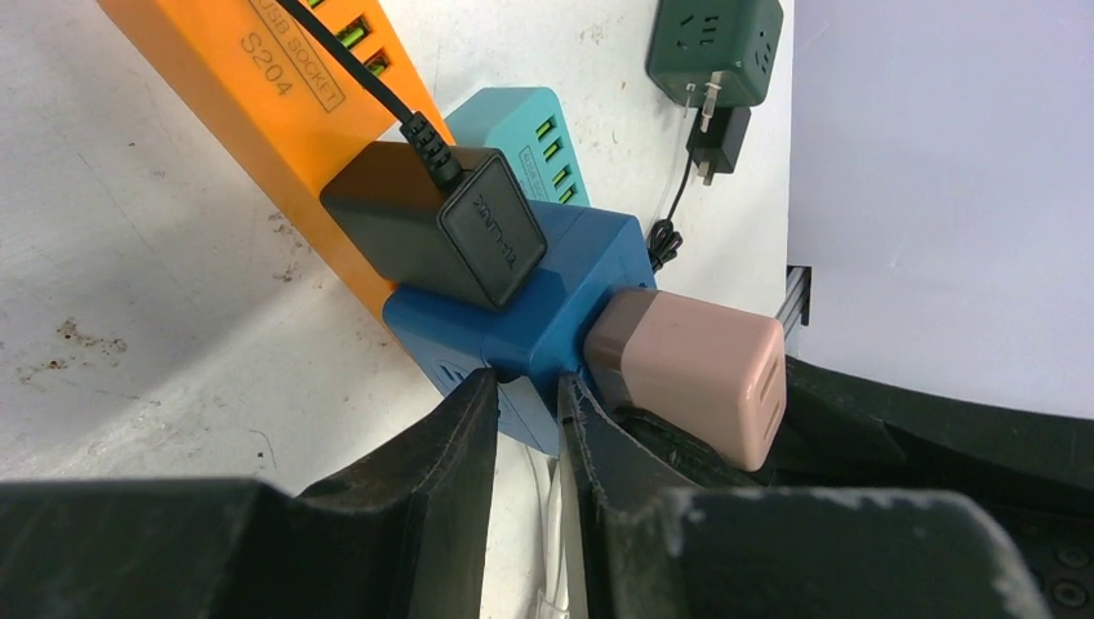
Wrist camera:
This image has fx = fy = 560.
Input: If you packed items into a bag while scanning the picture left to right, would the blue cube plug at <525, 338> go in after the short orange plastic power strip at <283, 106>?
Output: yes
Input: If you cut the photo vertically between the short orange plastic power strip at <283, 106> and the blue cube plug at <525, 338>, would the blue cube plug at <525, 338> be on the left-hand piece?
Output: no
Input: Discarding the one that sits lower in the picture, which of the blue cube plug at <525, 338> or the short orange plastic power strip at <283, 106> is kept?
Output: the short orange plastic power strip
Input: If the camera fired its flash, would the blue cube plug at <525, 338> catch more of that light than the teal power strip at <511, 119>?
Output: yes
